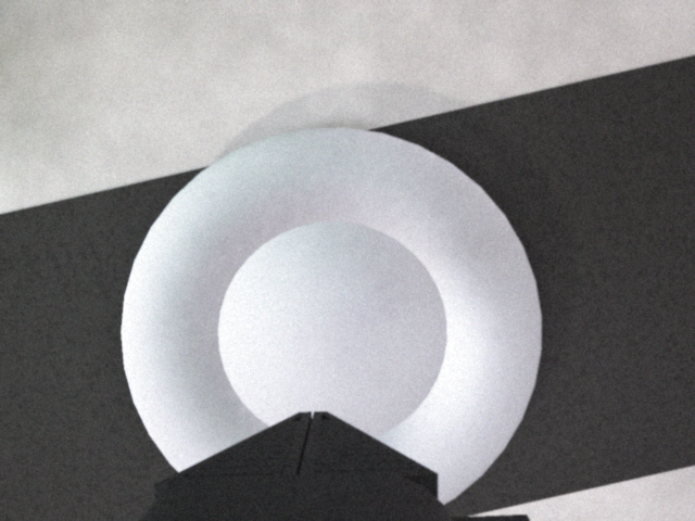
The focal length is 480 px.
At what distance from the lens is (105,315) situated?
0.248 meters

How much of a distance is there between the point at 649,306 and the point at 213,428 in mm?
238

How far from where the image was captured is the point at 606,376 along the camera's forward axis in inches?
10.10

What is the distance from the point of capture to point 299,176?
0.755ft

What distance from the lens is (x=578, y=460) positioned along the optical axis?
0.261 meters

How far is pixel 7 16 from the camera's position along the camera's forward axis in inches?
9.11

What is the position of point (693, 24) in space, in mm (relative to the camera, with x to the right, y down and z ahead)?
(173, -118, 238)

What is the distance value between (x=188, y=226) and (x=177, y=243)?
0.033ft

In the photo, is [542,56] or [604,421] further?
[604,421]

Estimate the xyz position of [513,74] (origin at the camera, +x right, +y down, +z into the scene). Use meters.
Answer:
(0.083, -0.093, 0.239)

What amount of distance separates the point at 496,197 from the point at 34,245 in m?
0.238

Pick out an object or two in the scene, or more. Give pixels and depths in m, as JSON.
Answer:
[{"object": "plate", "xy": [335, 304], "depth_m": 0.245}]

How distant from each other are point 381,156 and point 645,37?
0.482ft

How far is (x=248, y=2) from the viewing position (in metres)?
0.233

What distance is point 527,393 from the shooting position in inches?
9.49

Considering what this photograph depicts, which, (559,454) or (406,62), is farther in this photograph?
(559,454)

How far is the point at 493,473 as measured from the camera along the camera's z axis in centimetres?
26.1
